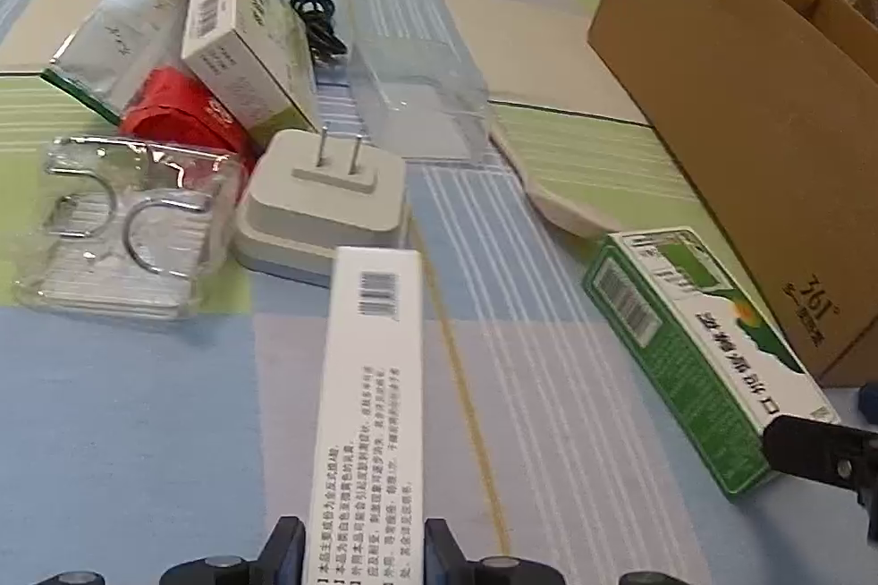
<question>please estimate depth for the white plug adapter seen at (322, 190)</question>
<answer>The camera is 238 mm from the white plug adapter seen at (322, 190).</answer>
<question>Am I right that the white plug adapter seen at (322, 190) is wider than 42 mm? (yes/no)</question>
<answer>Yes</answer>
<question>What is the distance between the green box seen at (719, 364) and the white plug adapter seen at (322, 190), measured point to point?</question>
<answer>About 160 mm apart.</answer>
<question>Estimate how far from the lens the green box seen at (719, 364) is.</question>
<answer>Estimated at 222 mm.</answer>
